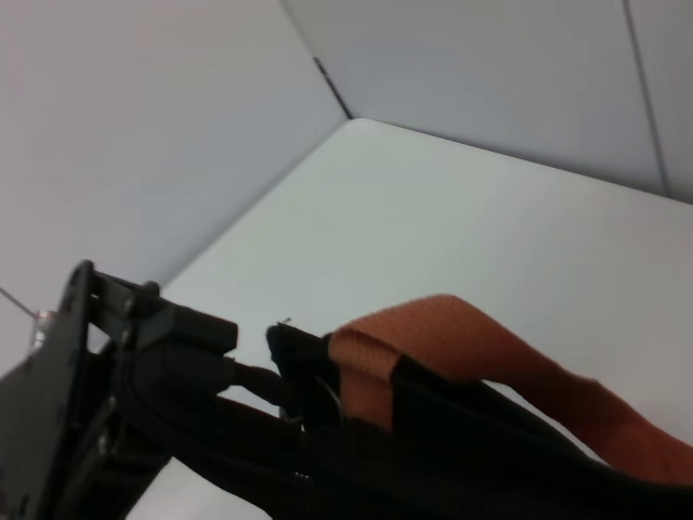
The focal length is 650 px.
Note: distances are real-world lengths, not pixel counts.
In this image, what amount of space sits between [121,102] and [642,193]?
1.547ft

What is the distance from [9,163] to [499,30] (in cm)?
44.4

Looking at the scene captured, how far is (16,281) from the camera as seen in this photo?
0.643 m

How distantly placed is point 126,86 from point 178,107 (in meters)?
0.054

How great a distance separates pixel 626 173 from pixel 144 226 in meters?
0.469

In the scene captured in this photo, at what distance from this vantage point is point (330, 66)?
712 mm

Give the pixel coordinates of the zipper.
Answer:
(315,406)

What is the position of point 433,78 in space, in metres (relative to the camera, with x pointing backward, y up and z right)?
(-0.581, 0.162, 0.070)

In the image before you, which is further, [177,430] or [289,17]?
[289,17]

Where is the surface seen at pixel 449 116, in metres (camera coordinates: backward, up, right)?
(-0.612, 0.136, 0.089)

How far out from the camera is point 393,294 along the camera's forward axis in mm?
534

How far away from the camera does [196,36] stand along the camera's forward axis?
2.137 ft

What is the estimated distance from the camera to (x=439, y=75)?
0.570m

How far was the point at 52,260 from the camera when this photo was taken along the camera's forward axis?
65.4 cm

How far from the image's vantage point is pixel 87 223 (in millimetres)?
659

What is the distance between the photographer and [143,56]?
2.073ft

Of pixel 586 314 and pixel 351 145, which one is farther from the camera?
pixel 351 145

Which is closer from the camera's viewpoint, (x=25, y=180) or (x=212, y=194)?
(x=25, y=180)
